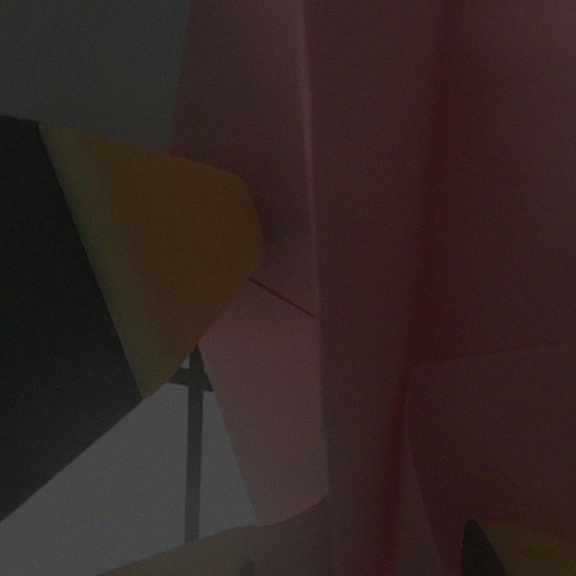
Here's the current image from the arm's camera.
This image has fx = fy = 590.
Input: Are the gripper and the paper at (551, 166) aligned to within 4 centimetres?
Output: nope
